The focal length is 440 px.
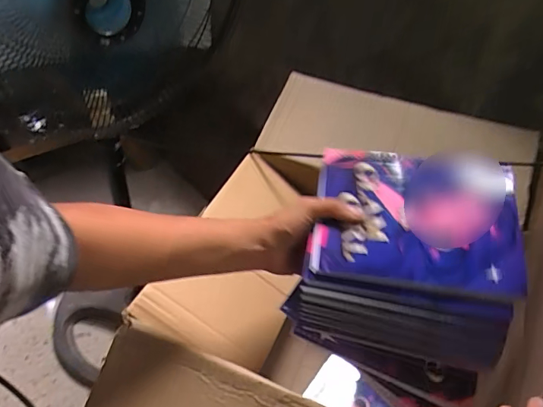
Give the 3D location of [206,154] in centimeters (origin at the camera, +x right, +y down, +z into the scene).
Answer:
(-23.0, -17.4, 156.4)

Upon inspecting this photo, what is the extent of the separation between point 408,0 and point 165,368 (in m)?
0.93

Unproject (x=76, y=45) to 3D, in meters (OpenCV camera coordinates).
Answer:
(-0.312, -0.254, 0.704)

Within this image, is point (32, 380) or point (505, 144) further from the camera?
point (32, 380)

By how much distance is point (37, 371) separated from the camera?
3.705ft

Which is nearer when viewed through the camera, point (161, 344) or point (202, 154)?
point (161, 344)

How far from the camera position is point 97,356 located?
119.5 centimetres

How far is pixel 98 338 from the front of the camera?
121.1 cm

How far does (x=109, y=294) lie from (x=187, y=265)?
2.810 feet

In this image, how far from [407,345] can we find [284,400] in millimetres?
136

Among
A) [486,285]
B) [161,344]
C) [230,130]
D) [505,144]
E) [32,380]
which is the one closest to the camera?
[486,285]

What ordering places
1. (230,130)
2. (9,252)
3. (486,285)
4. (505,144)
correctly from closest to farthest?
(9,252) < (486,285) < (505,144) < (230,130)

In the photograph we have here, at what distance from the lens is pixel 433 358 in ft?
1.49

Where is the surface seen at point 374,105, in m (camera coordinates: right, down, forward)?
(0.175, -0.166, 0.746)

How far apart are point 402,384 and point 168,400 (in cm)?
23.8

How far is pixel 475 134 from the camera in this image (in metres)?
0.70

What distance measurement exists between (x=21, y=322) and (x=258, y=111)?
933 millimetres

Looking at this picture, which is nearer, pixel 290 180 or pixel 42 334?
pixel 290 180

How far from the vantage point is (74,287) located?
413 mm

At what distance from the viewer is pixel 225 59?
4.170 feet

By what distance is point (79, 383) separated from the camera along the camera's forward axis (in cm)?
111.6

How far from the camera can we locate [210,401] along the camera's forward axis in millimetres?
442

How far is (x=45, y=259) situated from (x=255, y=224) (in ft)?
0.69
